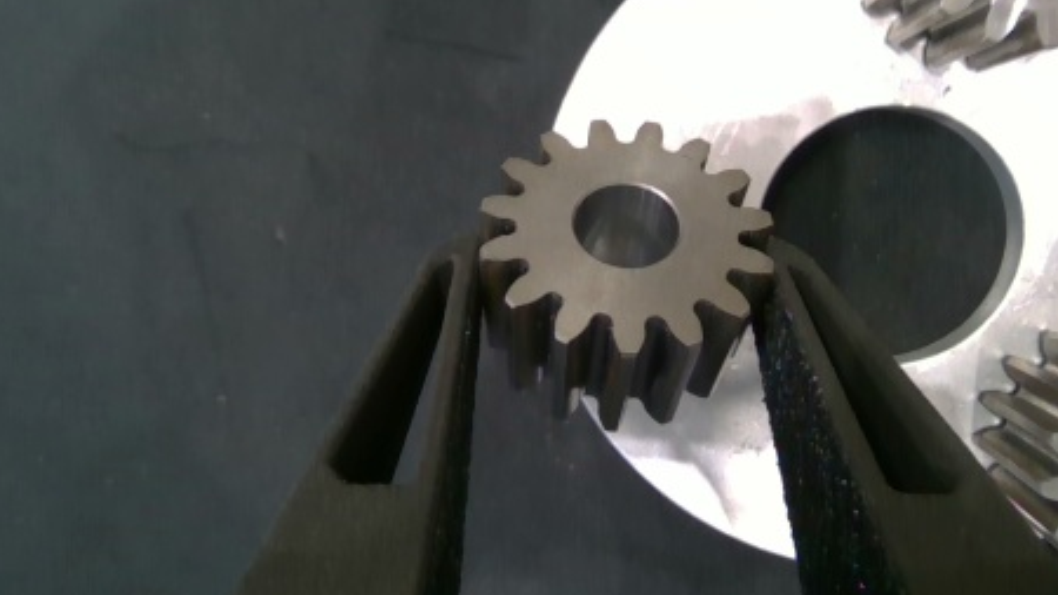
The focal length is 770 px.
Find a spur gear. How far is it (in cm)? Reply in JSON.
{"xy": [610, 281], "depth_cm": 10.5}
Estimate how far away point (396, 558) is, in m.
0.07
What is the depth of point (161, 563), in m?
0.18
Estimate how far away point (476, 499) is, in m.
0.17
